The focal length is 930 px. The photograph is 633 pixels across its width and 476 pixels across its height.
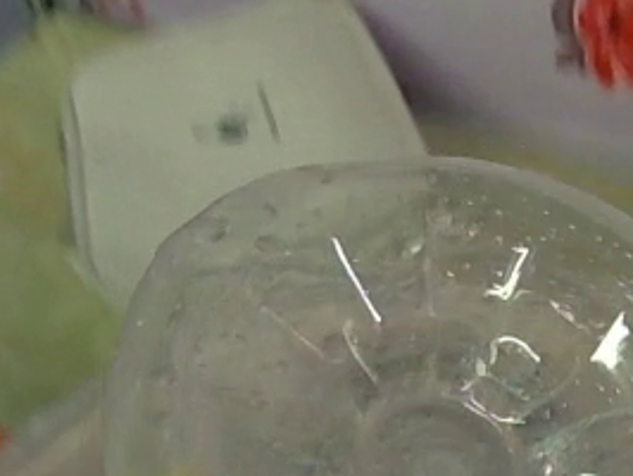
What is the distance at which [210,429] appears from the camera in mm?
84

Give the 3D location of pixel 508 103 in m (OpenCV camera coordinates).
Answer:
(0.155, -0.109, 0.735)

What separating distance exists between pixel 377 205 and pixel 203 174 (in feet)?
1.755

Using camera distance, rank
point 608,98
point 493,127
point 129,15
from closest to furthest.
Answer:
point 608,98 < point 493,127 < point 129,15

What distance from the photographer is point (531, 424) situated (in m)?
0.083

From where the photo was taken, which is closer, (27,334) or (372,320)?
(372,320)

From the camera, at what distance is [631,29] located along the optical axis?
61.7 cm

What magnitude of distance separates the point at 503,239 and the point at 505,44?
24.73 inches

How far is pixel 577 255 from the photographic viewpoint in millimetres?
93

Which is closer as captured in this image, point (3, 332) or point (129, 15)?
point (3, 332)

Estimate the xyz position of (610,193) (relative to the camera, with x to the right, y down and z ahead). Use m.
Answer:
(0.219, -0.032, 0.672)

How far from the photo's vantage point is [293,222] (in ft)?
0.324

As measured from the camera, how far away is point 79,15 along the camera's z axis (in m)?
0.956

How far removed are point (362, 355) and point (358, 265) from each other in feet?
0.034

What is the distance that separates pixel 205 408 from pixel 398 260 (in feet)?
0.079

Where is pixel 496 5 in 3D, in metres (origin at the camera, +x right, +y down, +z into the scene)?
(0.133, -0.173, 0.671)

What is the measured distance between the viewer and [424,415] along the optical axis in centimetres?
8.5

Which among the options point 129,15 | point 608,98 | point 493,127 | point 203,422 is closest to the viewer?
point 203,422

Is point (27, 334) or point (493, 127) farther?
point (493, 127)

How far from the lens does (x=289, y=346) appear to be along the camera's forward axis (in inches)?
3.55

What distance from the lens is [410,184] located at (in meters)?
0.101
